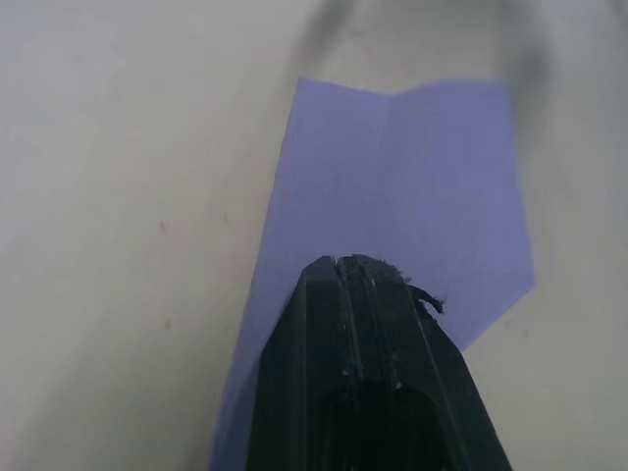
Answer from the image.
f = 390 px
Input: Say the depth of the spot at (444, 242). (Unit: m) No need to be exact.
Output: Roughly 0.10 m from the viewpoint.
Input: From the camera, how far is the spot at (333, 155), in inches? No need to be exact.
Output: It's roughly 4 in from the lens.
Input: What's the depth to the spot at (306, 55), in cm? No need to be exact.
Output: About 15 cm.
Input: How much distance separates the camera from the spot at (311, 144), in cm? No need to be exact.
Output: It's 12 cm away.
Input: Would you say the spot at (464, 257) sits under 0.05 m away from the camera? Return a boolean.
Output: false
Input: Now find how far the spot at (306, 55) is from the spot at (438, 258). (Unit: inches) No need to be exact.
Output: Roughly 4 in in a straight line.
